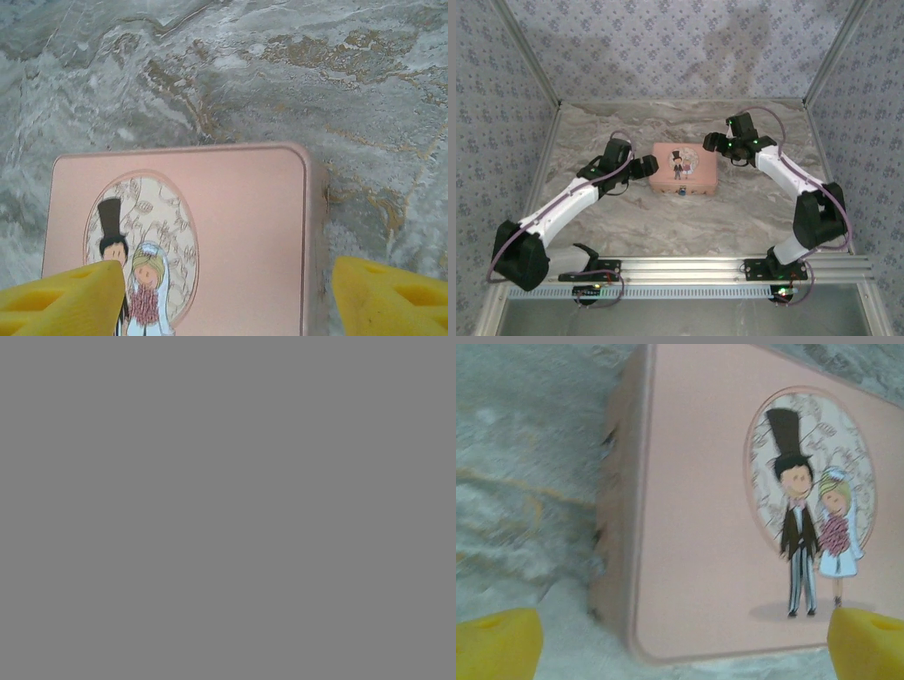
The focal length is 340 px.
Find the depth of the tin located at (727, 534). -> ~17.6cm
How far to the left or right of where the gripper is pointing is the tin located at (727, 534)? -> right by 2.2cm
